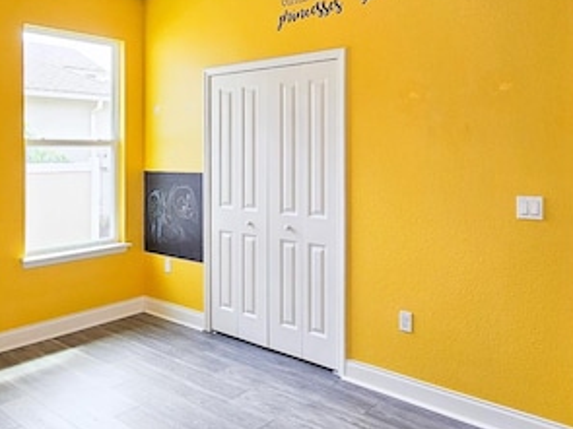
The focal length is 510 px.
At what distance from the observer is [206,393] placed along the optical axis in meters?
3.15

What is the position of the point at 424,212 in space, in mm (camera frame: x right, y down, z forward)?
(784, -22, 3055)

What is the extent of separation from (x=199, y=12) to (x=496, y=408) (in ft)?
11.3

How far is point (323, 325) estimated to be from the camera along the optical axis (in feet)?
11.6

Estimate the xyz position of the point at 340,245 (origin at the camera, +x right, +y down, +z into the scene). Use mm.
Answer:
(333, 192, 3383)

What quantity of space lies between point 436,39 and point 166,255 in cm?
286

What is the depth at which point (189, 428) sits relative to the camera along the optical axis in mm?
2755

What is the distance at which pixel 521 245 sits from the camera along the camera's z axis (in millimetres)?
2747

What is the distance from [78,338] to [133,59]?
8.05ft

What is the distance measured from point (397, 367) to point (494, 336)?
63 cm

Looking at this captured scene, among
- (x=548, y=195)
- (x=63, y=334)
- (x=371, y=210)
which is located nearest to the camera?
(x=548, y=195)

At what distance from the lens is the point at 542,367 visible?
2720mm

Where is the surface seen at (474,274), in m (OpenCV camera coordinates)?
(1.01, 0.32, 2.90)

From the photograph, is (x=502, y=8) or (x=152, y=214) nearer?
(x=502, y=8)

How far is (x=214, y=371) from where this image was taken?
3455 millimetres

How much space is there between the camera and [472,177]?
2864mm

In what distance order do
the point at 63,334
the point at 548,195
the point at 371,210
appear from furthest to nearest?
the point at 63,334, the point at 371,210, the point at 548,195

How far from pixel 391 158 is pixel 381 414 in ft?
4.87

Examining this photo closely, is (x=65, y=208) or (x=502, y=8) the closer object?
(x=502, y=8)

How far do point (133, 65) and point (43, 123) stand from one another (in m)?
1.00

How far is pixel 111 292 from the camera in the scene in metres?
4.43

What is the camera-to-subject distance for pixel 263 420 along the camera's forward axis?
9.41 feet
